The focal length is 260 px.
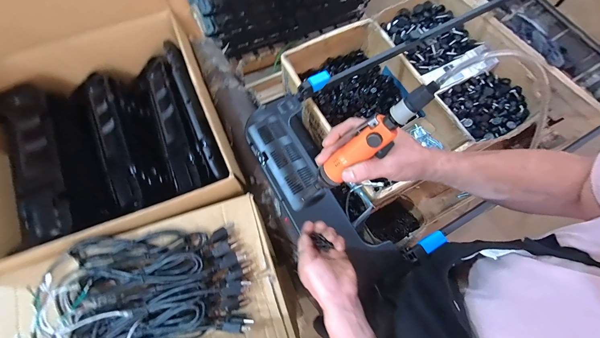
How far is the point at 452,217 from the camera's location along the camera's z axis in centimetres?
93.1

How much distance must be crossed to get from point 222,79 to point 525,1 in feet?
3.284

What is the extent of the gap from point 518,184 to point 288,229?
437mm

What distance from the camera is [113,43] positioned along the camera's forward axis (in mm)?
739

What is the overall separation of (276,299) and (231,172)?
0.275 m

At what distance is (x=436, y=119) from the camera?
79.2 centimetres

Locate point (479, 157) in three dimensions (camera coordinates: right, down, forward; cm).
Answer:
(25.4, -1.6, 37.1)

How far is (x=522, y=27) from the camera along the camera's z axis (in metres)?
0.852

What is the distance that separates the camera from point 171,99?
72.1 centimetres

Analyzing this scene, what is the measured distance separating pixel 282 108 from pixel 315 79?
115mm

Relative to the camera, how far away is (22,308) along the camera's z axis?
52.3cm

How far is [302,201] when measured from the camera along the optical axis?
1.949 feet

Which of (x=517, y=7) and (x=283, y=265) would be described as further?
(x=517, y=7)

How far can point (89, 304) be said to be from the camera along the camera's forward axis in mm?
504

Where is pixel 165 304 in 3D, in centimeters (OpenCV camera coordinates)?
(-25.2, 25.3, 49.1)

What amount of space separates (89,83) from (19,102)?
0.551ft

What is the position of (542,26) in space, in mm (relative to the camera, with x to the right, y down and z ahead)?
(776, -454, 840)

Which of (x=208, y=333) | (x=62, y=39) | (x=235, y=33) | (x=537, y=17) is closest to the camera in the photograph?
(x=208, y=333)

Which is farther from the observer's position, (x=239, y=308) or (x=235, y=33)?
(x=235, y=33)

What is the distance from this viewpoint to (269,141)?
2.099 ft

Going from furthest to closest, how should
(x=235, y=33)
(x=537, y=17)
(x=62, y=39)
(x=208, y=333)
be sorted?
(x=235, y=33)
(x=537, y=17)
(x=62, y=39)
(x=208, y=333)

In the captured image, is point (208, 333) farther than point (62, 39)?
No

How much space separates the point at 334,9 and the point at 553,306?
2.019 metres
